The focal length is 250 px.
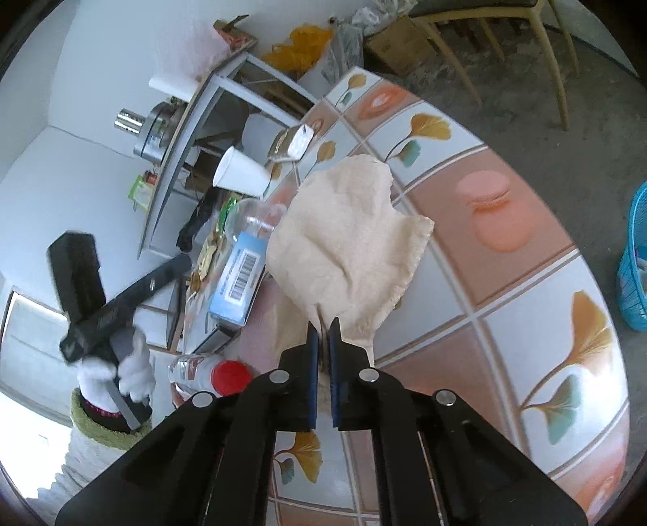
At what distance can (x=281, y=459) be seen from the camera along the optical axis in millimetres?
164

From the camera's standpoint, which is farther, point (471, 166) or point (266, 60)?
point (266, 60)

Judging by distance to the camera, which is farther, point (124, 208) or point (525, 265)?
point (124, 208)

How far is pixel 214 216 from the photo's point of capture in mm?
1286

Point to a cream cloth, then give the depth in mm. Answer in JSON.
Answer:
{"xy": [344, 239], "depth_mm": 123}

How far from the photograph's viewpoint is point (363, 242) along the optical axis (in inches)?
4.91

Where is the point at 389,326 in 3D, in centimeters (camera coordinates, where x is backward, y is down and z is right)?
(-14.0, 3.4, 4.0)

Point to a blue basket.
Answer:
[630, 259]

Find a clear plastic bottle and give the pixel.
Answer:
(254, 214)

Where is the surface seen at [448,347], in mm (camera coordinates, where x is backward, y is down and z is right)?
(-108, 40, 63)

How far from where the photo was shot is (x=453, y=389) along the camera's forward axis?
0.097 meters

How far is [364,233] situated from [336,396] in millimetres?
82

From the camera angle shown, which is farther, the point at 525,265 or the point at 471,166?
the point at 471,166

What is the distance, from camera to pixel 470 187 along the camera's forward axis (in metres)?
0.128

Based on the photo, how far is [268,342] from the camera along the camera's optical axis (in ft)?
0.777

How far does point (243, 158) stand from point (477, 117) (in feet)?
2.603

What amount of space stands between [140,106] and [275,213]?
8.157 feet

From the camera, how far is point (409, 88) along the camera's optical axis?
88.0cm

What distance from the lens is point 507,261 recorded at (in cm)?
9.9

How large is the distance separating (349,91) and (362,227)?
0.292 m
